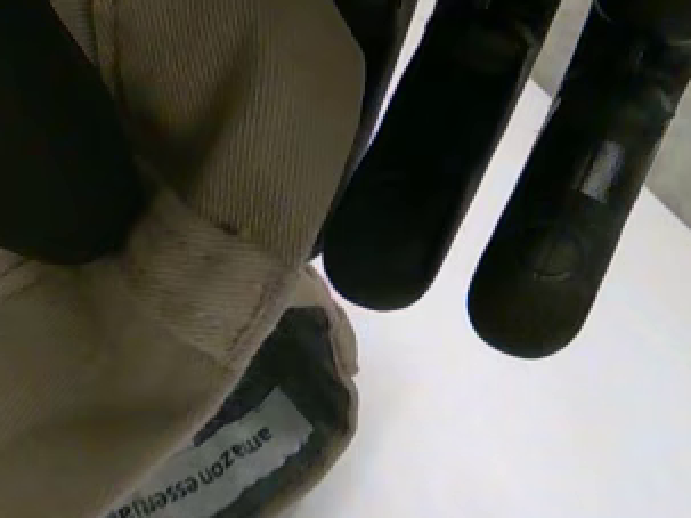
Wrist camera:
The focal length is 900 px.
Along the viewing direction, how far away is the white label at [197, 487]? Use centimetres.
21.0
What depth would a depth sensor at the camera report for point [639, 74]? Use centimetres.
12.1
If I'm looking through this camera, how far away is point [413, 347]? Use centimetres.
31.8
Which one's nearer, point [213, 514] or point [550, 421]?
point [213, 514]
